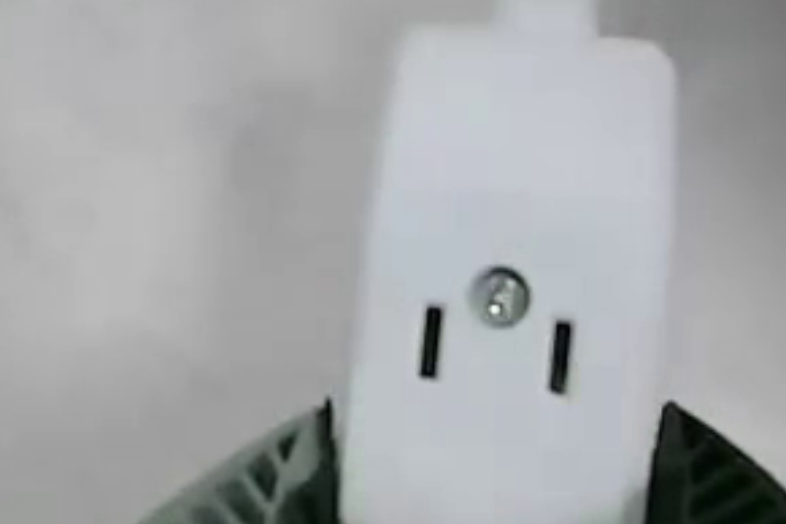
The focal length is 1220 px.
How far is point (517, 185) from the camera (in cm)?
10.7
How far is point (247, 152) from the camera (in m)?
0.169
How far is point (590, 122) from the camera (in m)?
0.108
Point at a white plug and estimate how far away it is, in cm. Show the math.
Pixel: (503, 409)
Endpoints: (368, 243), (666, 277)
Apparent span = √((666 - 368)² + (277 - 243)²) = 300 px
Actual span ≈ 2.7 cm
Depth = focal length × actual span / apparent span = 1220 × 2.7 / 300 = 11.0 cm
